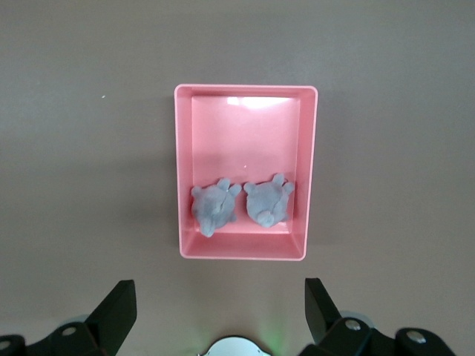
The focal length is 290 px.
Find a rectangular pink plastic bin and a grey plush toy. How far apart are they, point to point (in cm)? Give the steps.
Rectangular pink plastic bin: at (243, 133), depth: about 59.7 cm
Grey plush toy: at (213, 204), depth: about 56.2 cm
Offset in the image plane: about 15.5 cm
Depth offset = 59.7 - 56.2 = 3.5 cm
Straight-line distance = sqrt(offset in the image plane^2 + depth offset^2) = sqrt(15.5^2 + 3.5^2) = 15.9 cm
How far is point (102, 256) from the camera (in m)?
0.671
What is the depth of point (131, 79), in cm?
57.3
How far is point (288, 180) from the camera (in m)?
0.619
